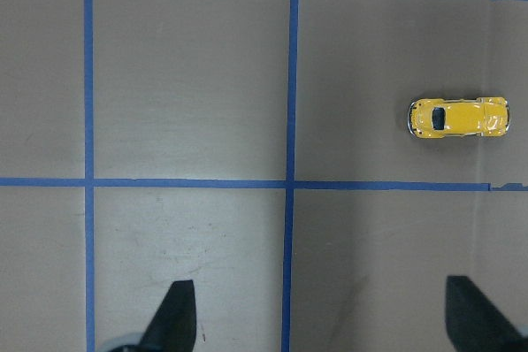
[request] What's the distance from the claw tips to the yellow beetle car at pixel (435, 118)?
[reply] roughly 368 mm
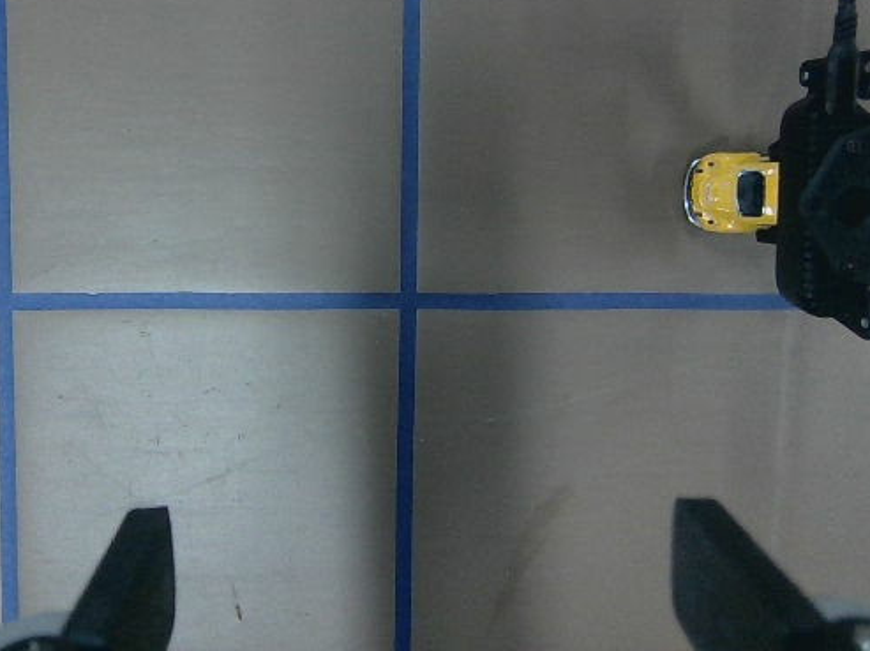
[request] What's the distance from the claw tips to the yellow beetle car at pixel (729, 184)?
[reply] roughly 357 mm
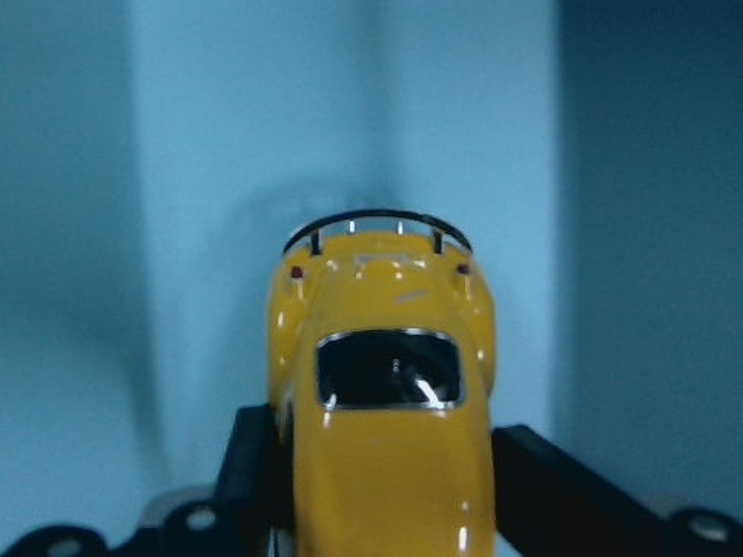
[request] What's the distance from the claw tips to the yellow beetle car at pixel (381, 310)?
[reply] roughly 41 mm
